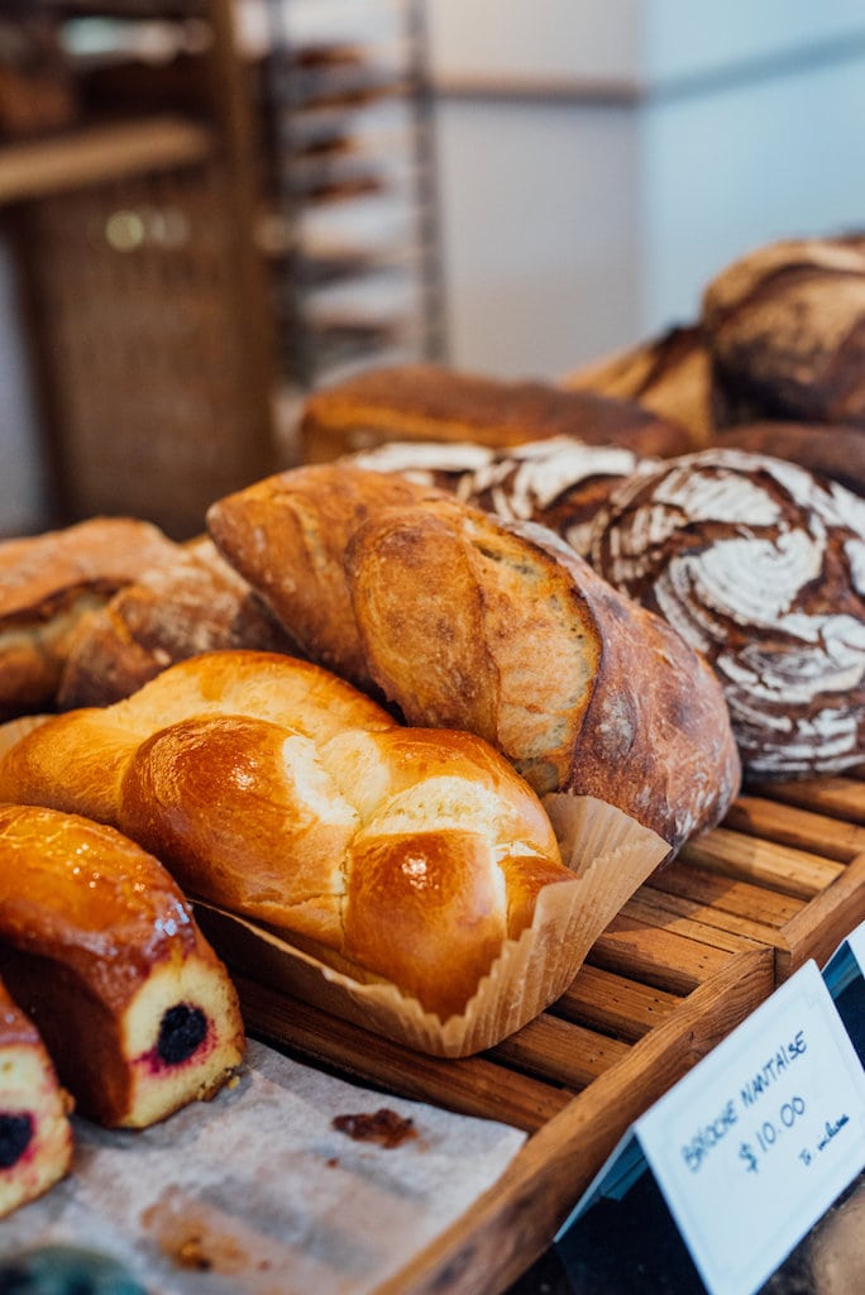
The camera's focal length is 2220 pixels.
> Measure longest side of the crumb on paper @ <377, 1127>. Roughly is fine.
3 centimeters
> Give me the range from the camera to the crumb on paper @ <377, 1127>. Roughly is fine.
85 centimeters
